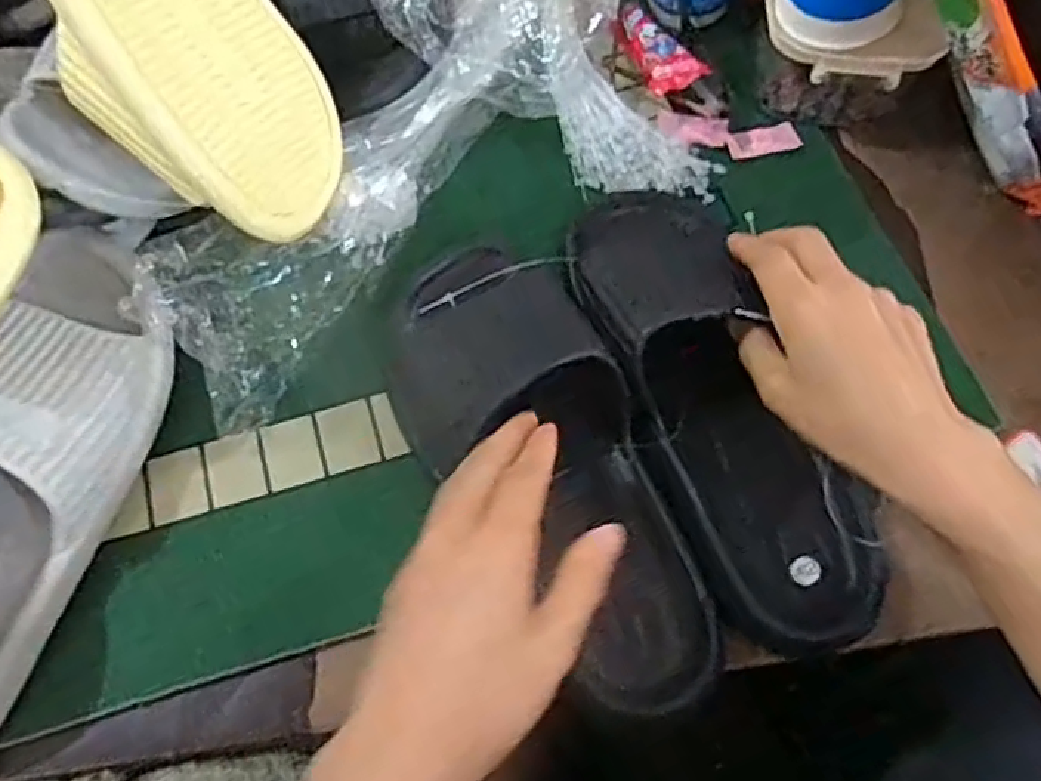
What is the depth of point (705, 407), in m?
0.40
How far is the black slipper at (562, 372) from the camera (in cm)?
42.0
